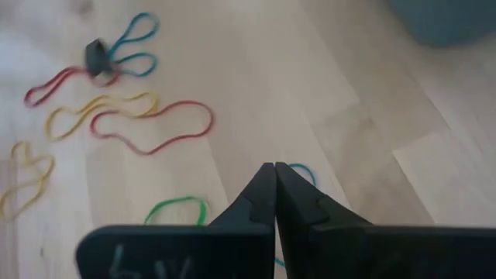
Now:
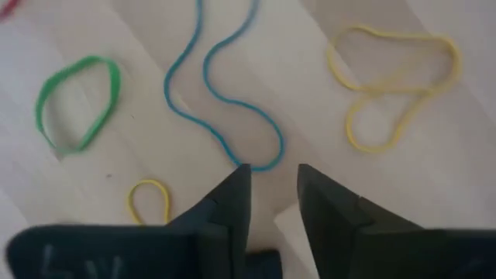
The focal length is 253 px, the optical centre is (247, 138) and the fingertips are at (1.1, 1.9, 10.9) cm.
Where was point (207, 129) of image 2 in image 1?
out of view
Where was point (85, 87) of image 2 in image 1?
[179, 214]
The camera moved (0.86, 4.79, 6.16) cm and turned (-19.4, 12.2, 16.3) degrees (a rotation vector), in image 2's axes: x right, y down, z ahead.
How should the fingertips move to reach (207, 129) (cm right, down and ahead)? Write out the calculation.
In image 1: out of view, so can't triangulate
Estimated depth ≈ 15.7 cm
Right of the camera = (x - centre x) · depth / focal length = (207 - 247) · 15.7 / 253 = -2.5 cm
Down from the camera = (y - centre y) · depth / focal length = (129 - 138) · 15.7 / 253 = -0.6 cm
Offset = (right, down, depth) - fingertips = (-2.5, -0.6, 15.7) - (1.1, 1.9, 10.9) = (-3.6, -2.5, 4.8) cm
If I closed now, would that point be between the fingertips? no
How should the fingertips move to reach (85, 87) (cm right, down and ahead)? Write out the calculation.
In image 1: (179, 214)
Lens distortion: small
Without the rotation = (179, 214) rotated by (19.4, -12.2, -16.3) degrees = (136, 153)
Parallax in y = 153 - 87 = 66 px
Pixels from centre = 153 - 138 = 15 px
Depth = (focal length · move down - pixels from centre · move ahead) / parallax = (253 · 4.79 - 15 · 6.16) / 66 = (1211.87 - 92.4) / 66 = 1119.47 / 66 = 17.0 cm
Right of the camera = (x - centre x) · depth / focal length = (85 - 247) · 17.0 / 253 = -10.9 cm
Down from the camera = (y - centre y) · depth / focal length = (87 - 138) · 17.0 / 253 = -3.4 cm
Offset = (right, down, depth) - fingertips = (-10.9, -3.4, 17.0) - (1.1, 1.9, 10.9) = (-12.0, -5.3, 6.1) cm
If I closed now, would that point be between the fingertips? no
